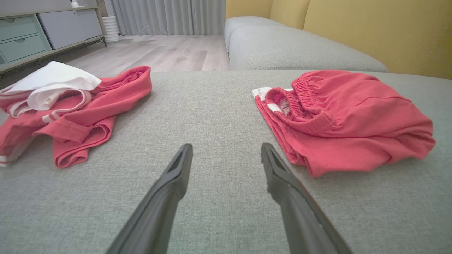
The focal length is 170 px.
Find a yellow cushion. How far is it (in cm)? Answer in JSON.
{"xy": [396, 29], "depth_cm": 63.4}
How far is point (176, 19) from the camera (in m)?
3.19
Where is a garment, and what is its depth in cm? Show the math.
Pixel: (349, 127)
Endpoints: (275, 136), (413, 103)
Size in the image = √((413 - 275)² + (136 - 103)²) = 142 px
Real size ≈ 14.9 cm
Depth = focal length · real size / size in the image = 170 · 14.9 / 142 = 17.8 cm
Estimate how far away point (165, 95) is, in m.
0.29
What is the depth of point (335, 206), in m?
0.15
